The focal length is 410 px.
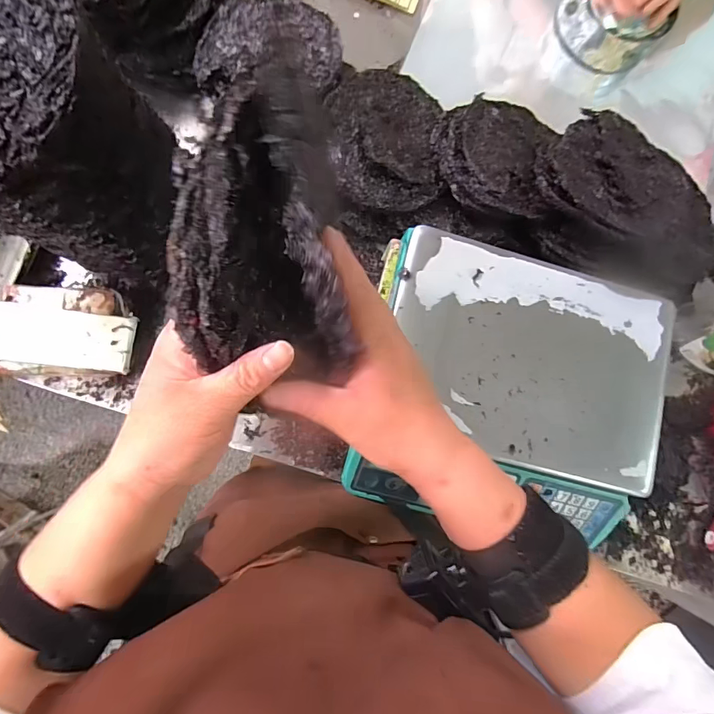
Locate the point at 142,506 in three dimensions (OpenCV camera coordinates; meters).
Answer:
(-0.109, 0.076, 0.209)

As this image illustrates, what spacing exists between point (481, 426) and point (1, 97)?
493 mm

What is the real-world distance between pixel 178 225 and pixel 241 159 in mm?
39

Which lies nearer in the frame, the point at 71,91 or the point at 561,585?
the point at 561,585

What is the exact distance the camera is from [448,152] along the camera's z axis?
0.606 metres

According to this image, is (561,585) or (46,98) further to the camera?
(46,98)

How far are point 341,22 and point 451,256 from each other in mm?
541

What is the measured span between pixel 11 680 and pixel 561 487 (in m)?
0.497

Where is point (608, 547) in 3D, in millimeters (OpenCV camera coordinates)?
(401, 304, 659)

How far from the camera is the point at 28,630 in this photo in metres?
0.200

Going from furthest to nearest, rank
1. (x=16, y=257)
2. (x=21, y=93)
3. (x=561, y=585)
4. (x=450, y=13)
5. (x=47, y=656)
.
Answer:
(x=450, y=13), (x=16, y=257), (x=21, y=93), (x=561, y=585), (x=47, y=656)

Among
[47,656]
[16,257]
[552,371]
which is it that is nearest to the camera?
[47,656]

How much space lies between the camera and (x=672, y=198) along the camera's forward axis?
0.605 meters

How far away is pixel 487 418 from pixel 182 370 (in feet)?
1.106

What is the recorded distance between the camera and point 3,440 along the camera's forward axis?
3.826 feet

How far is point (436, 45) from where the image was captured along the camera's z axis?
2.435 feet

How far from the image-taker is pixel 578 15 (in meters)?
0.710

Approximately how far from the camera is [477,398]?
0.447m

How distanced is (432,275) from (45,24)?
38.6 cm

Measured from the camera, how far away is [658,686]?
0.226 meters

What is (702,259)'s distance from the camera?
668 millimetres

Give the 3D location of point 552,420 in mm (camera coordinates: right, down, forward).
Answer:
(217, 70, 458)

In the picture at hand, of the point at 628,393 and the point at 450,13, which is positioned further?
the point at 450,13
